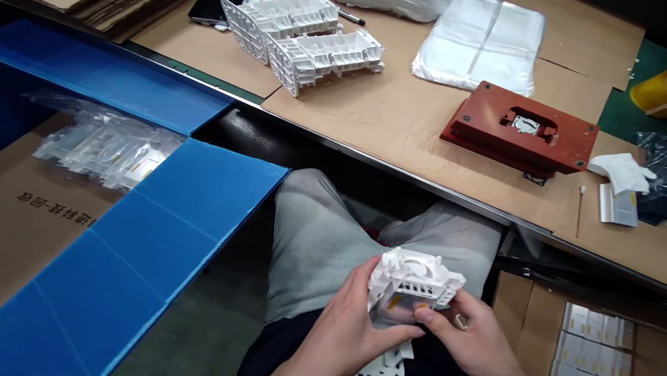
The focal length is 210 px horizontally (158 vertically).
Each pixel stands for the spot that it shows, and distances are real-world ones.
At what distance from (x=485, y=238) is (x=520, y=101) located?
0.330 metres

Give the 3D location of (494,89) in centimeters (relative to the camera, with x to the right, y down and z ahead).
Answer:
(24.6, -20.2, 28.1)

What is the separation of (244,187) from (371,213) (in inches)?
30.04

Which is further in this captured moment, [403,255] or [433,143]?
[433,143]

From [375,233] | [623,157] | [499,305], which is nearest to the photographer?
[623,157]

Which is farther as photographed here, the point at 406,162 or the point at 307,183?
the point at 307,183

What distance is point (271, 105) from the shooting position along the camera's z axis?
1.217 ft

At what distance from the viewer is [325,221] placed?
44.7 centimetres

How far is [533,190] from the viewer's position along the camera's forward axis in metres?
0.299

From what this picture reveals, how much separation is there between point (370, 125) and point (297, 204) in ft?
0.857

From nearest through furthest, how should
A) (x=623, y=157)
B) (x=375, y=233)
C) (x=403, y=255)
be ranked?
(x=403, y=255) → (x=623, y=157) → (x=375, y=233)

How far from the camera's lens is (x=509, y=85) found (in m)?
0.335

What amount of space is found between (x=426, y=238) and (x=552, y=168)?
287 millimetres

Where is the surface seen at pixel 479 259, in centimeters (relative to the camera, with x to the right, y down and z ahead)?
(28.4, 18.5, 37.5)

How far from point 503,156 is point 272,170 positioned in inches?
13.70

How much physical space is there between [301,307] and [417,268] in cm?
23.2

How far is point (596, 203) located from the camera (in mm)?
284

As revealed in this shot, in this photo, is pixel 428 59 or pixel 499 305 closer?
pixel 428 59

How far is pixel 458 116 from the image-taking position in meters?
0.278

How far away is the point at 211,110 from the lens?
42.4cm

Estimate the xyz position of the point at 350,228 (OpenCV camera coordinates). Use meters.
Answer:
(0.039, 0.114, 0.462)

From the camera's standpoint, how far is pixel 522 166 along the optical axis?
29.2cm

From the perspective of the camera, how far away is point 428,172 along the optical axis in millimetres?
322
